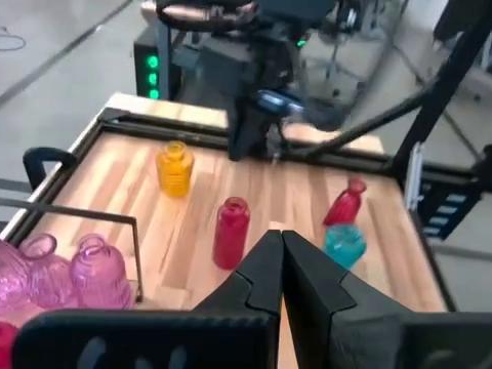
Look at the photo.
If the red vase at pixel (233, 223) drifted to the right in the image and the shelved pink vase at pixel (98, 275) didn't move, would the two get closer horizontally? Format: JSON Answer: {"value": "no"}
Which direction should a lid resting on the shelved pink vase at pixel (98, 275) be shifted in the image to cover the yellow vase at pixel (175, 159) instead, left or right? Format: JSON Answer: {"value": "right"}
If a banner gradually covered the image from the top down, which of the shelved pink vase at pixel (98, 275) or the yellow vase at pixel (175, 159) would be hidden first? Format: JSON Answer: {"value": "the yellow vase"}
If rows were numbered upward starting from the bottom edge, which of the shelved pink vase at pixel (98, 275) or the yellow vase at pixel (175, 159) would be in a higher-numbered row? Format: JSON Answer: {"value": "the yellow vase"}
